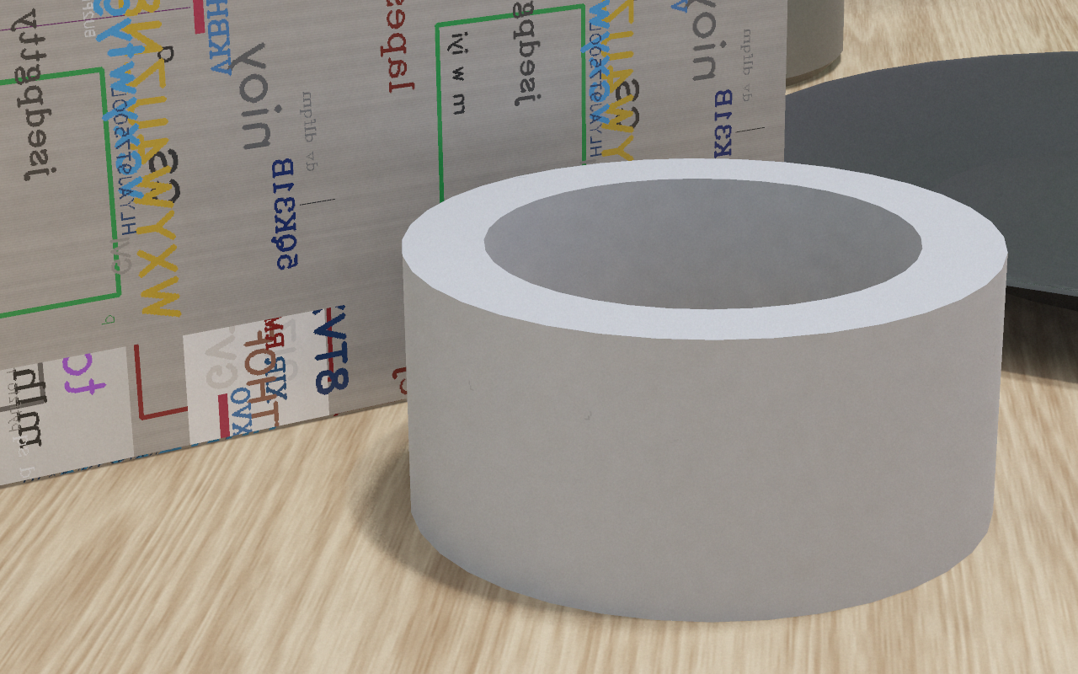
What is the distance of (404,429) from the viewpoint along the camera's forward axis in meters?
0.46

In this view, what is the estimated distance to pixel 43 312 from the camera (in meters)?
0.43

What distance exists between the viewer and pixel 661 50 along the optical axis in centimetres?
47.7

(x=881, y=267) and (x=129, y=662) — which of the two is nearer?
(x=129, y=662)

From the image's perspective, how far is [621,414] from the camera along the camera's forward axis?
0.37 metres

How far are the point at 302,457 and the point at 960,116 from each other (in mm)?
260

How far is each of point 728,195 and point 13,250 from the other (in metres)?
0.13

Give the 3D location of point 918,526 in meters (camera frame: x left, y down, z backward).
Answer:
(-0.062, 0.031, -0.384)

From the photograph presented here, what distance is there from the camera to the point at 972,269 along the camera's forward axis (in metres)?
0.39

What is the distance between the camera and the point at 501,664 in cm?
36.5

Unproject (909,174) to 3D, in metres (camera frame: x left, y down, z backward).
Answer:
(-0.094, -0.041, -0.598)

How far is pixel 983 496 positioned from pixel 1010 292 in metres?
0.13

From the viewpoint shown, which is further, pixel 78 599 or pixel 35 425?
pixel 35 425

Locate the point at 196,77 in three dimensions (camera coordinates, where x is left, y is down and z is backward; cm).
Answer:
(6.2, -4.7, -42.7)

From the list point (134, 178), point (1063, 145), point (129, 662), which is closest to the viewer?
point (129, 662)

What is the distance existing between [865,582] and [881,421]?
28 millimetres

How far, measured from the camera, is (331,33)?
438mm

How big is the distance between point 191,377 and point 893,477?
14.0 centimetres

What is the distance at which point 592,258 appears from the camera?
0.45 meters

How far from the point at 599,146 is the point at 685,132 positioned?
2.1cm

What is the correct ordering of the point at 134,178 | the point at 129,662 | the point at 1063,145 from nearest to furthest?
the point at 129,662
the point at 134,178
the point at 1063,145

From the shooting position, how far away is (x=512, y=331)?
1.223 ft
